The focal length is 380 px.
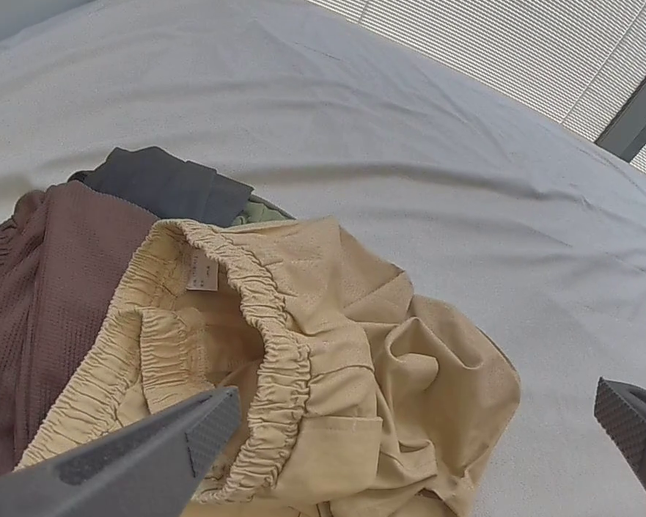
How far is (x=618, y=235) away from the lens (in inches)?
25.57

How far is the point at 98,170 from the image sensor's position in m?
0.308

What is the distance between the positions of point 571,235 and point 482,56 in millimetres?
819

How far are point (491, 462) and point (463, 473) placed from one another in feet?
0.261

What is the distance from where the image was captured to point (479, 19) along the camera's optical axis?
99.2 cm

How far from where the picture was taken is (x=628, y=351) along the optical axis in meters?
0.434

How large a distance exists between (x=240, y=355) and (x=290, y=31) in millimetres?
729

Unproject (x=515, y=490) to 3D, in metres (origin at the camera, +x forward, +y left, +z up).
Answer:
(0.288, -0.159, -0.214)

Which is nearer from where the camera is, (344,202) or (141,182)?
(141,182)

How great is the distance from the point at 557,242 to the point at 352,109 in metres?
0.413

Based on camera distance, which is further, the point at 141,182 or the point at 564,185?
the point at 564,185

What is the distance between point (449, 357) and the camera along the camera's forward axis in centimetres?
27.1

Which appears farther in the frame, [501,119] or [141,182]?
[501,119]

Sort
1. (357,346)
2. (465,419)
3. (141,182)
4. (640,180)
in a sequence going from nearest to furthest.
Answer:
1. (357,346)
2. (465,419)
3. (141,182)
4. (640,180)

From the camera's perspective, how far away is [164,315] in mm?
225

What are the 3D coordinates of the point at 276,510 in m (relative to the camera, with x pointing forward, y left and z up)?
(0.229, 0.035, -0.162)

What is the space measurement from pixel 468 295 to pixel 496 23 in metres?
1.051

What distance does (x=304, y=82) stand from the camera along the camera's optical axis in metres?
0.607

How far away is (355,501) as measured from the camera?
0.751ft

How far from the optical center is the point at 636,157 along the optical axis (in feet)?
3.632

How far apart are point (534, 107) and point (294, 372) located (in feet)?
4.586

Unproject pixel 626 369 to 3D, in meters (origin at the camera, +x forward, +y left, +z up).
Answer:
(0.410, -0.401, -0.169)

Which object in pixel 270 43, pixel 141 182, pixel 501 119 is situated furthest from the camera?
pixel 501 119
